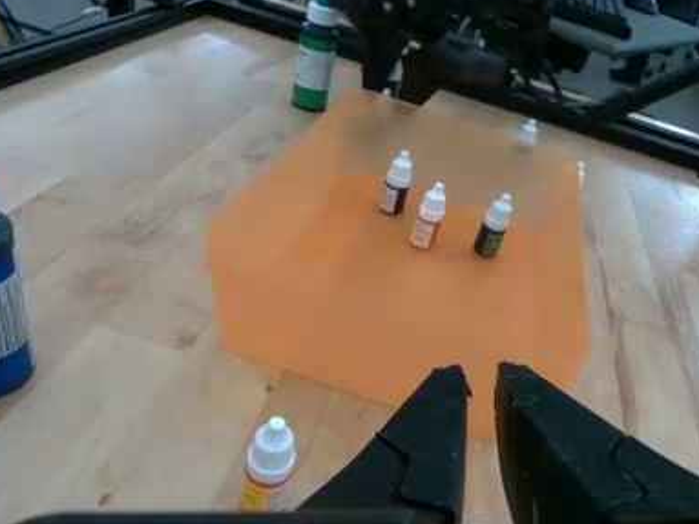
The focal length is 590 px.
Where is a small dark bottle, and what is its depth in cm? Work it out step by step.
Pixel: (491, 234)
Endpoints: (483, 256), (505, 194)
Apparent span = √((505 − 483)² + (256 − 194)²) = 66 px
Physical span ≈ 5.0 cm
Depth = focal length × physical span / apparent span = 590 × 5.0 / 66 = 44.7 cm
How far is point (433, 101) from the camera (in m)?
0.694
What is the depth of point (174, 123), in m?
0.485
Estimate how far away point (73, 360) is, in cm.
27.5
